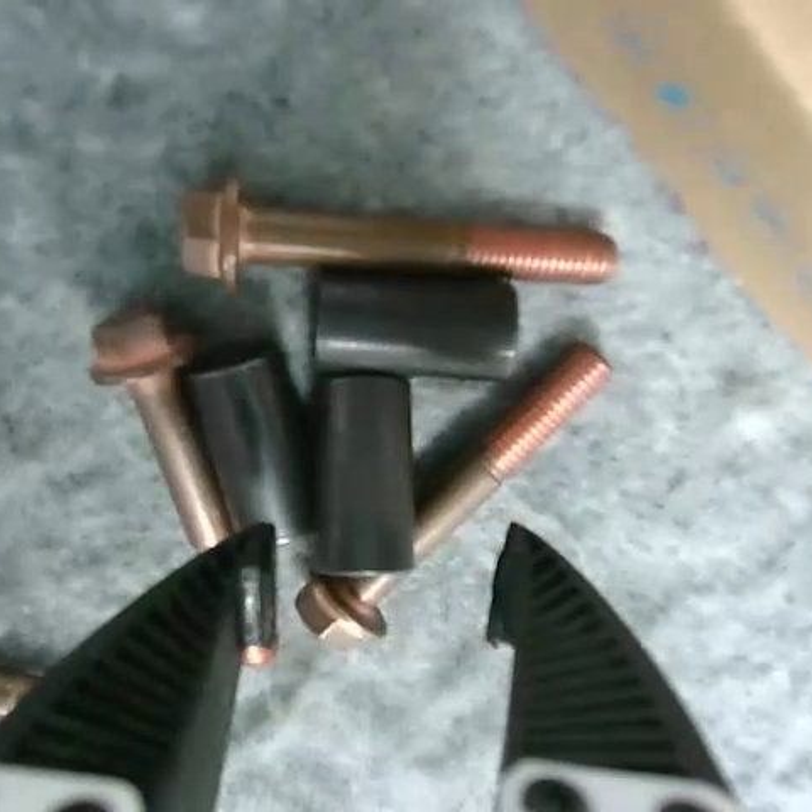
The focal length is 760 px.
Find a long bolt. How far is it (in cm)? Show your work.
Location: (391, 235)
Opposite edges: (183, 233), (604, 233)
Apparent span = 604 - 183 = 421 px
Physical span ~ 7.2 cm
Depth = focal length * physical span / apparent span = 760 * 7.2 / 421 = 13.0 cm
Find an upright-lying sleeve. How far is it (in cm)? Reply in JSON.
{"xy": [362, 471], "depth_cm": 13.0}
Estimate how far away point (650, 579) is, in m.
0.156
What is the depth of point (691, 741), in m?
0.082
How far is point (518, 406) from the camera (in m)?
0.142
